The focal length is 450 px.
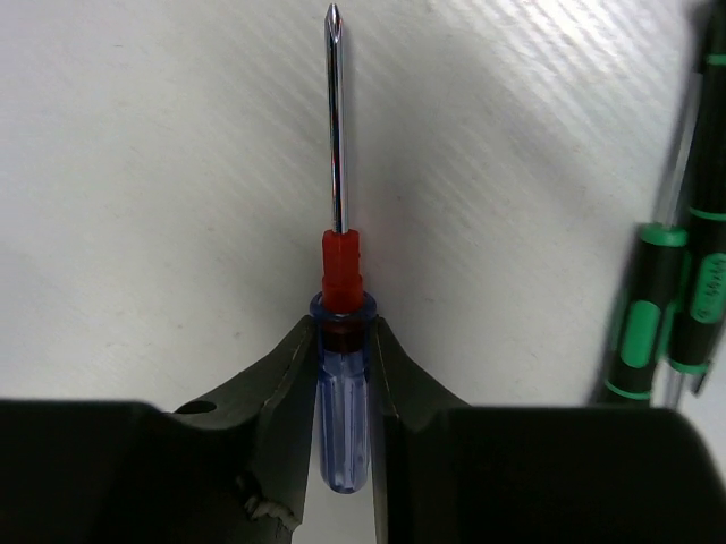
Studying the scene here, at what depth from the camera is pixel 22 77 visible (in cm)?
13.5

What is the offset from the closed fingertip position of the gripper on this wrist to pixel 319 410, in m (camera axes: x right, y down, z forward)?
(-0.010, 0.031, 0.010)

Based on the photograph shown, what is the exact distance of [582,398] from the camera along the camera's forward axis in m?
0.149

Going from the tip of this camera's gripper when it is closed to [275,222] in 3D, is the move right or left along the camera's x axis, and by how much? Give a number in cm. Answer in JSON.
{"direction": "left", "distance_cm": 2.2}

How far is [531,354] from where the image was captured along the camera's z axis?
0.477 ft

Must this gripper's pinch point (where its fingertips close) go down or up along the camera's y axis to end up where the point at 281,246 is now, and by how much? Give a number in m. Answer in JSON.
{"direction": "up", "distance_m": 0.027}

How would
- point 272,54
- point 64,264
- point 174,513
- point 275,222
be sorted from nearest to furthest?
1. point 174,513
2. point 272,54
3. point 275,222
4. point 64,264

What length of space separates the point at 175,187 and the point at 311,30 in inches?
2.56

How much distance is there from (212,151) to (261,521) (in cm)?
10.6

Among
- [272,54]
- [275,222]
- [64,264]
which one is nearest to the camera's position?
[272,54]

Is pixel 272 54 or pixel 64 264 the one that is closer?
pixel 272 54

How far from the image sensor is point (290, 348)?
0.111 m

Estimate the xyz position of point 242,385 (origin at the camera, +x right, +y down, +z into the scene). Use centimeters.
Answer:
(-2.4, 2.1, 8.8)

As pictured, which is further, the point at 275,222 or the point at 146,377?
the point at 146,377

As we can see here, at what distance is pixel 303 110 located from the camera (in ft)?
0.409

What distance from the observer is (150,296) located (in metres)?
0.164

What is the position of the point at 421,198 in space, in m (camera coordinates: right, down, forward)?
(0.017, -0.023, 0.130)

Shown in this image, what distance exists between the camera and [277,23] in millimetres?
116

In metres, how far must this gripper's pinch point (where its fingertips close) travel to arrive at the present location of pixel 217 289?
0.048

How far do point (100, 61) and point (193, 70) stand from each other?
0.030 meters

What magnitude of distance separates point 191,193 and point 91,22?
0.053m

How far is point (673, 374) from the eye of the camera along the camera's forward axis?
13.9 cm

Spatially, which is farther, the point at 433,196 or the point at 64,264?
the point at 64,264

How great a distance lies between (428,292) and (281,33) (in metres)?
0.085

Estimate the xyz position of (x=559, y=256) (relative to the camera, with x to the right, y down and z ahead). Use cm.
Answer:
(5.8, -0.6, 13.0)

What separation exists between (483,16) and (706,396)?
5.26 inches

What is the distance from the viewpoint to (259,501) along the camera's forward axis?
63 millimetres
